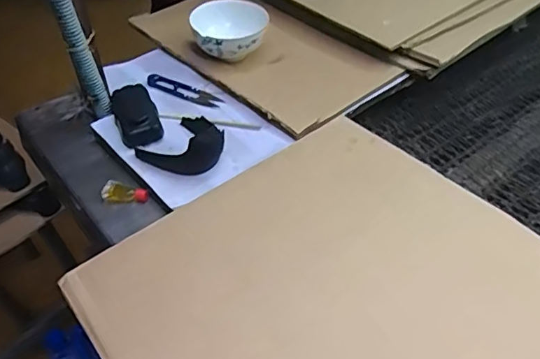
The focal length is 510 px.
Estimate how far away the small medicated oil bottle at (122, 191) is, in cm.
60.6
